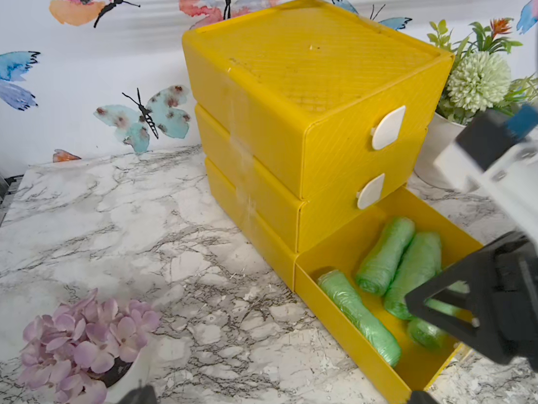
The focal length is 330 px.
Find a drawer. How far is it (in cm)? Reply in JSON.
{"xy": [303, 73], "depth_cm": 28.5}
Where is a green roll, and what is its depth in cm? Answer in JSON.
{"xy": [335, 285], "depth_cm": 35.2}
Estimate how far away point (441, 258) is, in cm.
38.2
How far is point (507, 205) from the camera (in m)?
0.207
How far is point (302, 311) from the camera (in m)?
0.388
